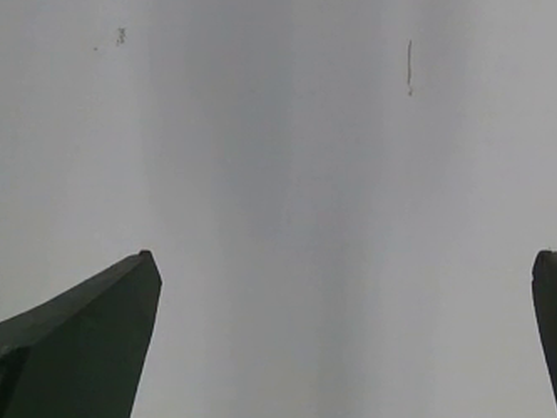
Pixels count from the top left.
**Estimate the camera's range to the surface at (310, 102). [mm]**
311 mm

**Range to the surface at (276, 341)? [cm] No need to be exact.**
34 cm

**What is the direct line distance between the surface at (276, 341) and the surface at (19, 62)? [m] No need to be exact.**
0.19 m

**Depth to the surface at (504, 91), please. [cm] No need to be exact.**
30 cm

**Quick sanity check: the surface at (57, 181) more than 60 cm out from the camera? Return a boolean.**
False

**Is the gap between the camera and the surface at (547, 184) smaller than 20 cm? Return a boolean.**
False

